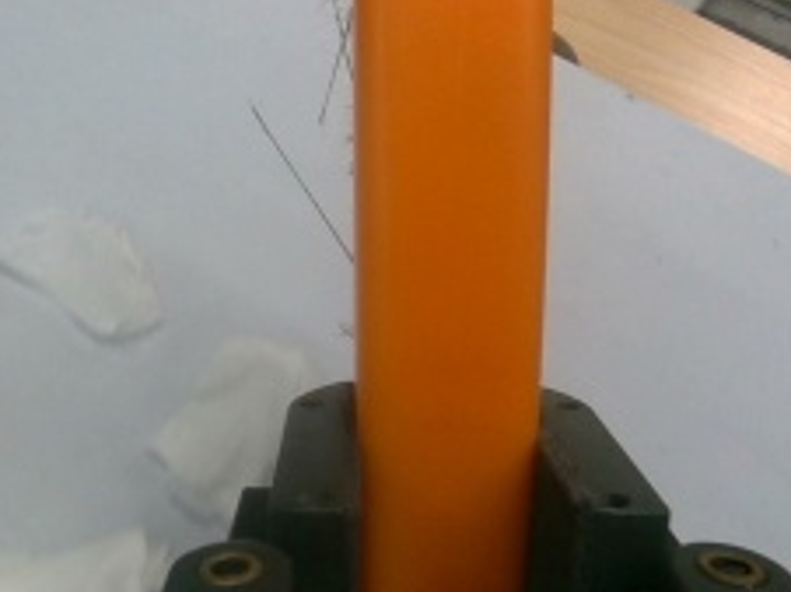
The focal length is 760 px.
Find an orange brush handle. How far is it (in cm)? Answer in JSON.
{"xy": [453, 40], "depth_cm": 8.0}
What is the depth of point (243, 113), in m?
0.28
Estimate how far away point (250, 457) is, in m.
0.22
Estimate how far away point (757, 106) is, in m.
0.33
